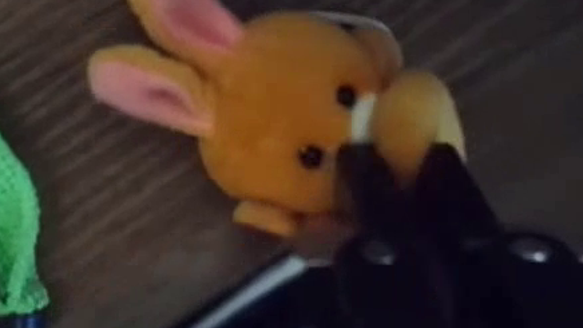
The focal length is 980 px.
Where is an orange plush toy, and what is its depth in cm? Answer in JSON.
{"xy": [282, 86], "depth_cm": 17.0}
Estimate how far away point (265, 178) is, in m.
0.17
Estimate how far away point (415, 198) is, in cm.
15.1
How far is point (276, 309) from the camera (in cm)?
11.5
